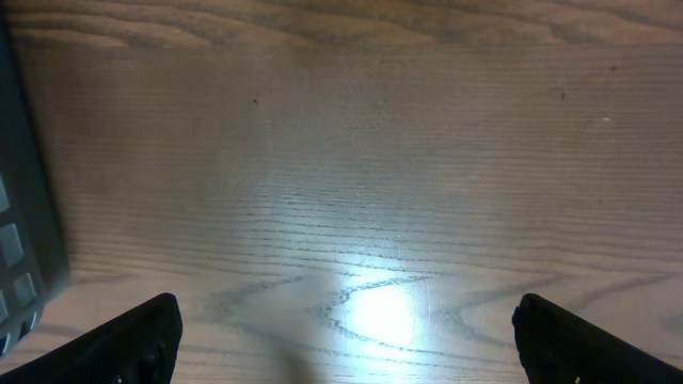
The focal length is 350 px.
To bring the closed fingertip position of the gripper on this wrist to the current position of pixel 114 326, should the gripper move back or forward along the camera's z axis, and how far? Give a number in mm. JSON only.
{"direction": "back", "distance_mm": 20}

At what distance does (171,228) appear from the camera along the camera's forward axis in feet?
0.930

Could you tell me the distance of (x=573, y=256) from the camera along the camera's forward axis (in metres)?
0.283

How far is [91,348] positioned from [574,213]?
31.2cm

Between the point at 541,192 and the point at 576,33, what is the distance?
0.381 feet

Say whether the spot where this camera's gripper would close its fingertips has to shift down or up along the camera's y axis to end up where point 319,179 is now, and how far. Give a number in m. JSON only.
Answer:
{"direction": "up", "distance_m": 0.044}

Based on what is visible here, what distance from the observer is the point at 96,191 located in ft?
0.906

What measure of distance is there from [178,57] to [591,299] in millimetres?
384

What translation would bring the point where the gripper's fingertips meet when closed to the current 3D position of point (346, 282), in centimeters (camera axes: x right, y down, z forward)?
(0.3, 4.1, 19.7)

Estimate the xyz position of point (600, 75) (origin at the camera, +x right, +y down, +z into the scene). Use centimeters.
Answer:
(18.6, -8.5, 24.8)

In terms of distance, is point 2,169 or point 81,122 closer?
point 2,169

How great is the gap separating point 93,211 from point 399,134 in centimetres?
25.4

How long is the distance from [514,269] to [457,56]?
0.178 metres

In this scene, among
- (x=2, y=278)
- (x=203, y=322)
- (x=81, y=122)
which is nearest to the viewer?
(x=2, y=278)

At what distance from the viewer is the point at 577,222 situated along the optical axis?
0.276m

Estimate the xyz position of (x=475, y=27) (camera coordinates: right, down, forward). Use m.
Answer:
(0.092, -0.117, 0.242)

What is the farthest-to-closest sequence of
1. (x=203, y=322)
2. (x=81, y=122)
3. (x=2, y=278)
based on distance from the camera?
(x=203, y=322) > (x=81, y=122) > (x=2, y=278)

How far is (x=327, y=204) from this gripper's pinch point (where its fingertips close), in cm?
18.3

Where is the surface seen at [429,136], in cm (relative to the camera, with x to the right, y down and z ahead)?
(6.4, -4.3, 26.1)

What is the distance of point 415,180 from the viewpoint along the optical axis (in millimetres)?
270

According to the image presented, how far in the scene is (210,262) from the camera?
290 mm

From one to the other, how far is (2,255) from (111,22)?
176 millimetres

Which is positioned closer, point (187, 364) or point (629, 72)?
point (629, 72)

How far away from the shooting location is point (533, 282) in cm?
29.0

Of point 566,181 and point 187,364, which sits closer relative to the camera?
point 566,181

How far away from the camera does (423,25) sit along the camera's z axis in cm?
24.2

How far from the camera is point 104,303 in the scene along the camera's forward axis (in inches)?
11.87
